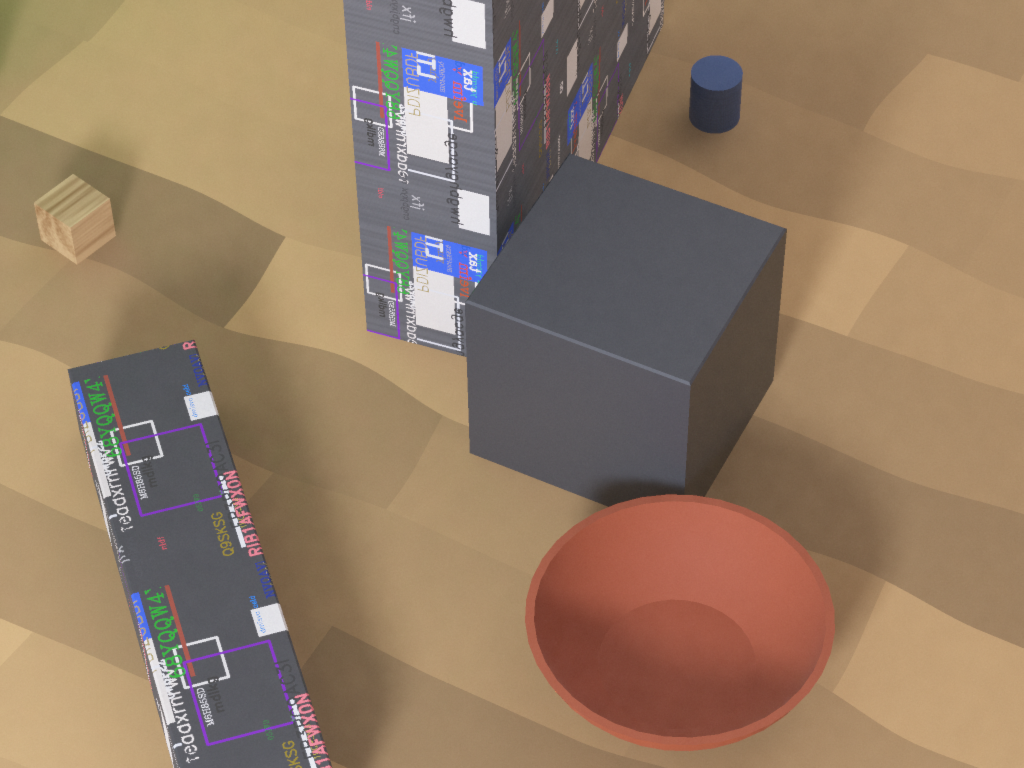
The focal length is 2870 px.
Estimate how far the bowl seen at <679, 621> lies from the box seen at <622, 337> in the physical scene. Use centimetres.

10.1cm

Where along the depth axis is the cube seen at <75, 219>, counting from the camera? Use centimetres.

108.8cm

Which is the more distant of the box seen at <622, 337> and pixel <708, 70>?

Pixel <708, 70>

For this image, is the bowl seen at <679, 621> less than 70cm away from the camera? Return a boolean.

False

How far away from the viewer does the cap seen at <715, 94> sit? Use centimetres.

112.8cm

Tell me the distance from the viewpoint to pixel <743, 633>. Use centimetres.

97.9cm

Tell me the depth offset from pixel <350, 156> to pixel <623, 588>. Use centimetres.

-15.2cm

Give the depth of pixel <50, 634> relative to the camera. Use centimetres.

98.6cm

